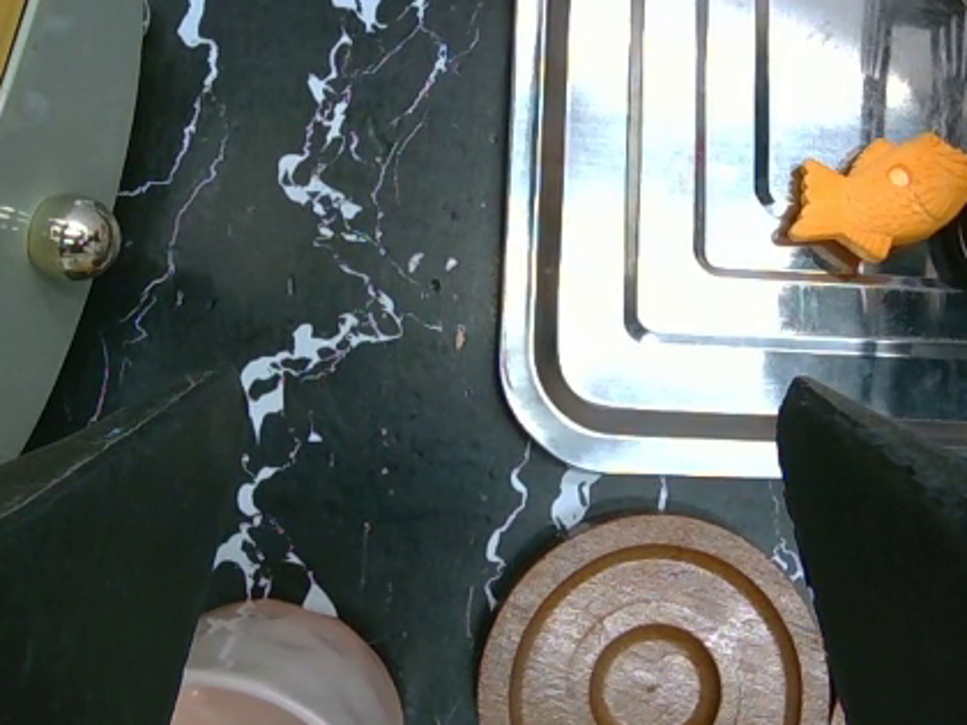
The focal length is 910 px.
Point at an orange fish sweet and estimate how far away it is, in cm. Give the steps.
Pixel: (899, 194)
Endpoints: (864, 151), (893, 248)
Apparent size = sqrt((893 - 864)^2 + (248 - 151)^2) = 101 px
Physical size ≈ 3.3 cm
Distance from the camera = focal length * physical size / apparent size = 910 * 3.3 / 101 = 29.7 cm
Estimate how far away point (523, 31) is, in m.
0.306
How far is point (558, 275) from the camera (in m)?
0.297
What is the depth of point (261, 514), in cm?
28.5
